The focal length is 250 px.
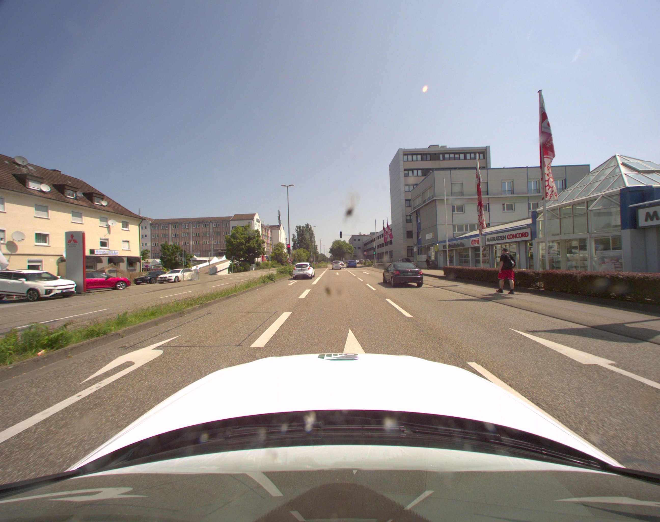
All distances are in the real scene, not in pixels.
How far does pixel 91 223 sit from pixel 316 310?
1504 inches

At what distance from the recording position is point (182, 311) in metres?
7.22

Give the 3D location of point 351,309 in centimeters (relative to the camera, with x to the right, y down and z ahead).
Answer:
(52, 153, 764)

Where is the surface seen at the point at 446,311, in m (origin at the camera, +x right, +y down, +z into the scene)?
(3.20, 1.46, 7.09)

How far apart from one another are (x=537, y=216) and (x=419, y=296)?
1401 cm

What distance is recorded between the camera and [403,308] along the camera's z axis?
7639mm

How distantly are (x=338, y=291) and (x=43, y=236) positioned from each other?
34186 mm

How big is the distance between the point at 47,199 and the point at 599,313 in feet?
139

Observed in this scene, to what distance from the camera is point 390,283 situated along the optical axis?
15.8 meters

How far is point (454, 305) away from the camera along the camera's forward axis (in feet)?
26.1

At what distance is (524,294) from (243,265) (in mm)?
51802

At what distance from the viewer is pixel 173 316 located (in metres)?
6.85

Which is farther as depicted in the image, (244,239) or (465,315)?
(244,239)

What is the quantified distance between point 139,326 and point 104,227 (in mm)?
37543

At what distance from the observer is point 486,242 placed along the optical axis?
2372cm

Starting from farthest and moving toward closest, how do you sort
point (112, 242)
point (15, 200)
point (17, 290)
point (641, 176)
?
point (112, 242)
point (15, 200)
point (17, 290)
point (641, 176)

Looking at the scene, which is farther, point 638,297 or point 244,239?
point 244,239

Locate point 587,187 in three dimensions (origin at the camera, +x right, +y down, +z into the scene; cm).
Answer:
(1540, -429, 1502)

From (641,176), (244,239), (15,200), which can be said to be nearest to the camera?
(641,176)

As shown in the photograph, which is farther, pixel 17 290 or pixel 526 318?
pixel 17 290

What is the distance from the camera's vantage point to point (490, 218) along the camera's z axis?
35.7 meters

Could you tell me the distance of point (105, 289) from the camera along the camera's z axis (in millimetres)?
19589

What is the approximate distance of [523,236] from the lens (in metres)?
19.1
